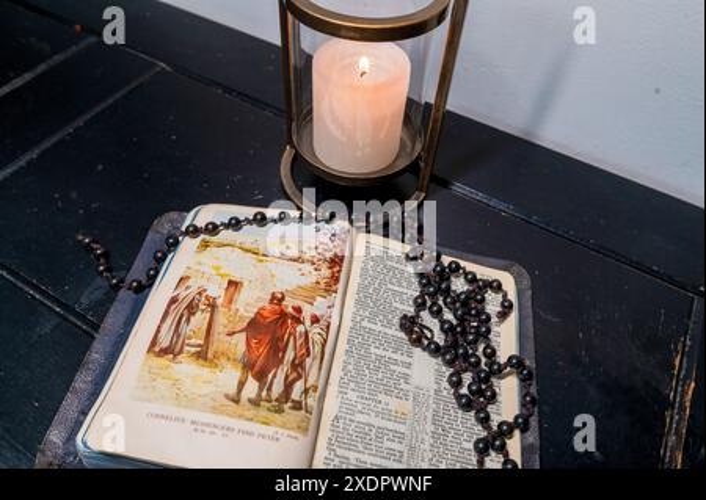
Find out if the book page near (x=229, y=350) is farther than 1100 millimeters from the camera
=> No
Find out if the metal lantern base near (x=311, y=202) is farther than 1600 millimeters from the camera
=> No
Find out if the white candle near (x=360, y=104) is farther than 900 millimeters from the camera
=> No
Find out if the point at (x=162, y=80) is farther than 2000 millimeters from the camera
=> No
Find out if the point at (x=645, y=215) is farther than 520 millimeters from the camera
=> Yes
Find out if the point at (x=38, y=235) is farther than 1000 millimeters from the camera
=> No
